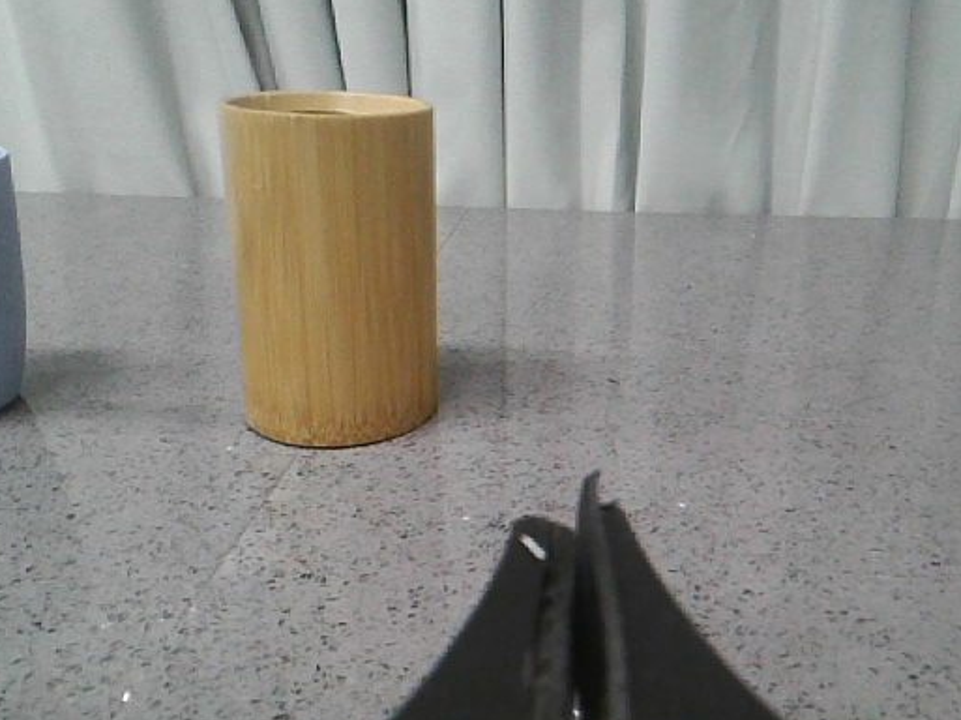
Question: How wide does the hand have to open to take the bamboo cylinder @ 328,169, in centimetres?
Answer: About 7.6 centimetres.

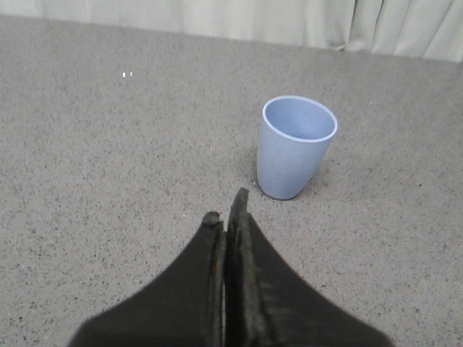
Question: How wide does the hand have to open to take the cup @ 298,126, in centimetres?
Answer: About 6.9 centimetres.

